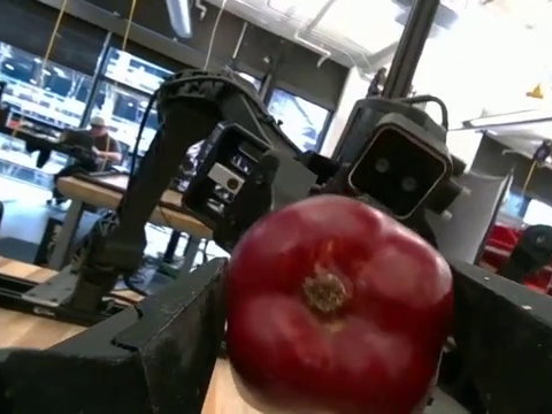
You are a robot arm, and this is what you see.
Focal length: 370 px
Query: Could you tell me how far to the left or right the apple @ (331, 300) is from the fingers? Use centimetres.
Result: left 0.3 cm
